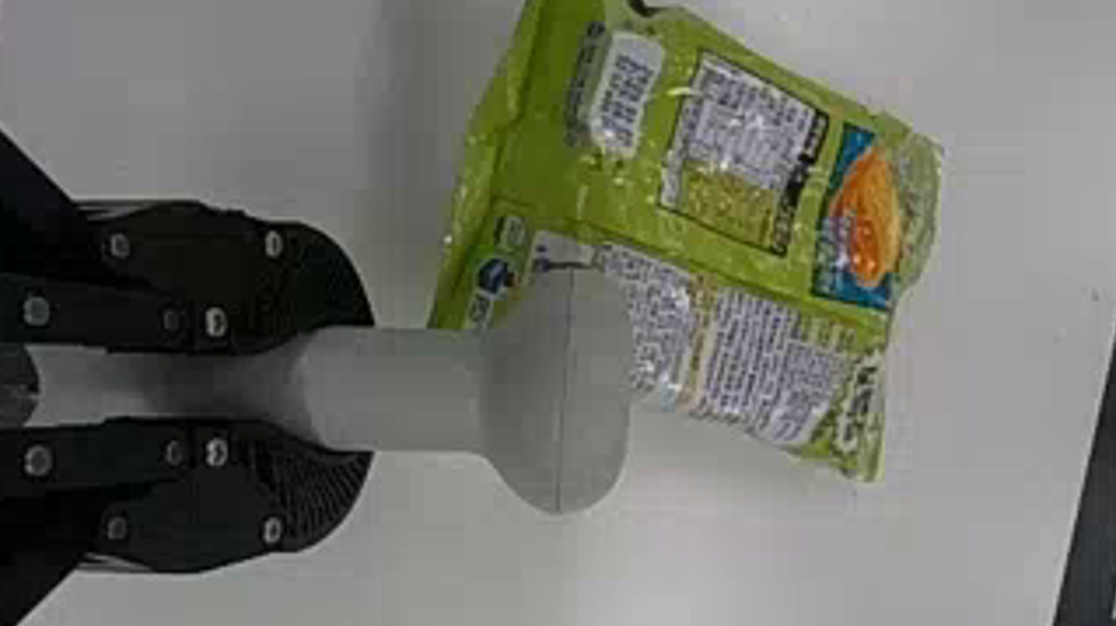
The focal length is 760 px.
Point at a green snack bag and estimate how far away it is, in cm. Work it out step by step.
Pixel: (676, 166)
Opposite edges: (640, 392), (761, 56)
Size in pixels = sqrt((761 - 640)^2 + (392 - 56)^2) = 357 px
Real size: about 12.8 cm
Distance from the camera = focal length * real size / size in pixels = 760 * 12.8 / 357 = 27.2 cm
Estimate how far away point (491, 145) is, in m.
0.250
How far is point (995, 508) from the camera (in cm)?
46.5
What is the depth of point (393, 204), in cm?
27.7
